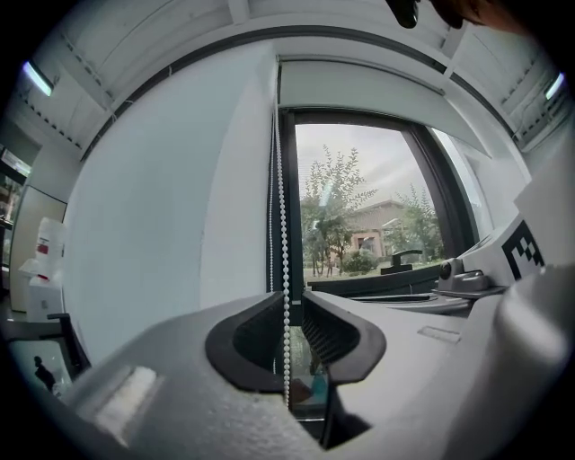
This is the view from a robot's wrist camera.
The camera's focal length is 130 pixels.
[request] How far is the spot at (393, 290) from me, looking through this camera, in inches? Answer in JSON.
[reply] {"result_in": 12.2}
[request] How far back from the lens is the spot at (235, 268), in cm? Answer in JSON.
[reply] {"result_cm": 16.9}
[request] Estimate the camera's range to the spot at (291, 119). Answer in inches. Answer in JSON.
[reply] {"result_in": 19.4}
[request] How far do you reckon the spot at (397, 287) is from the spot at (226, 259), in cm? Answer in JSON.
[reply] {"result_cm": 44.2}
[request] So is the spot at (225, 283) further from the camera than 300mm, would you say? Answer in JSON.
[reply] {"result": false}
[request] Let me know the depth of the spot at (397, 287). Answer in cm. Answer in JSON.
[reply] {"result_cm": 31.1}
